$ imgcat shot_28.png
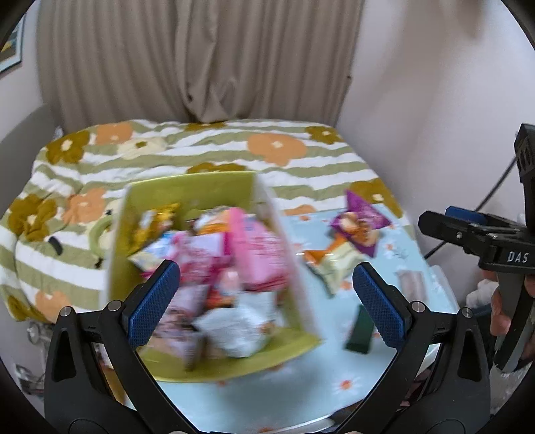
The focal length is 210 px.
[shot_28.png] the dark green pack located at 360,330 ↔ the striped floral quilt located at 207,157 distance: 89 cm
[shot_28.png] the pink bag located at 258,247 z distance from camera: 26 cm
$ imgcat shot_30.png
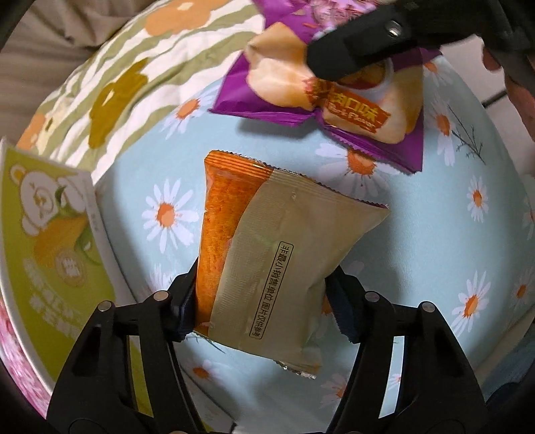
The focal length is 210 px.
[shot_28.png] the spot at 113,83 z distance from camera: 74 cm
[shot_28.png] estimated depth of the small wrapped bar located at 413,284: 34 cm
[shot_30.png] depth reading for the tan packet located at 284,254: 8 cm
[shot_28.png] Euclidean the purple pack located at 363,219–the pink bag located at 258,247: 26 cm
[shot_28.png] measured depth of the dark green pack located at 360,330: 30 cm
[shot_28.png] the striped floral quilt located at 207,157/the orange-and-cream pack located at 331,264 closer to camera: The orange-and-cream pack
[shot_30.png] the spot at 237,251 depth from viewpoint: 8 cm
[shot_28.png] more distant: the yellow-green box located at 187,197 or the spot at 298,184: The spot at 298,184
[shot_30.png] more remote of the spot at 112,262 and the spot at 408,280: The spot at 112,262
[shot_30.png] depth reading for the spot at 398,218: 12 cm
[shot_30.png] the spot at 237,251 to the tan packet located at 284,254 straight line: 2 cm
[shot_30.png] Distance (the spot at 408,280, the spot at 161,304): 15 cm
